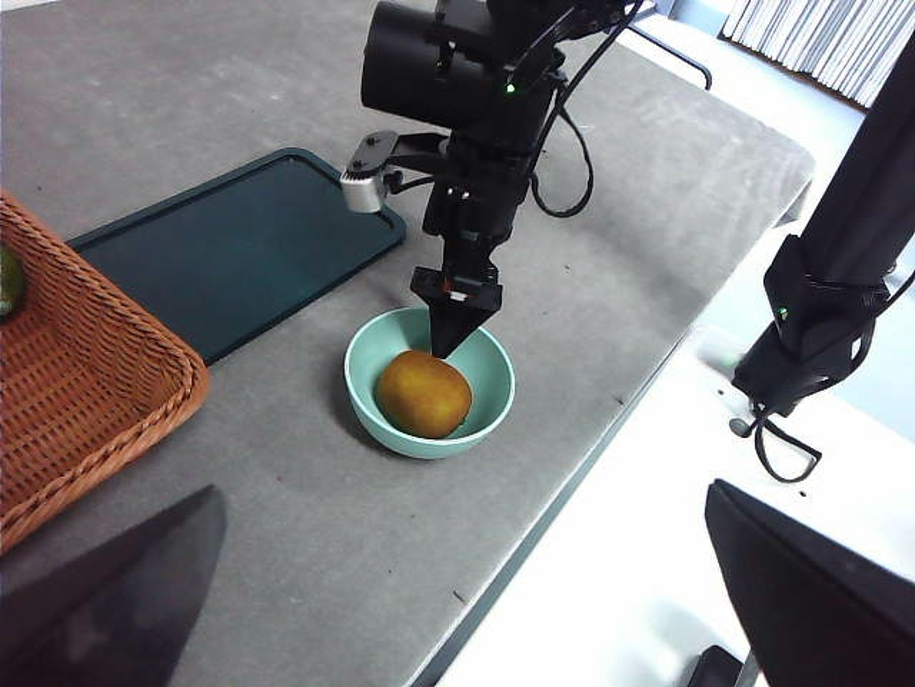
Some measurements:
the golden-brown fruit camera distance:
46.1 centimeters.
required lateral move for the golden-brown fruit:
Left.
forward reach from the gripper tips to the brown wicker basket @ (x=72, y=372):
30.1 centimeters.
the brown wicker basket left/right of gripper:
Left.
gap fingertips the mint-green bowl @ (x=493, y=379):
37.2 centimeters.
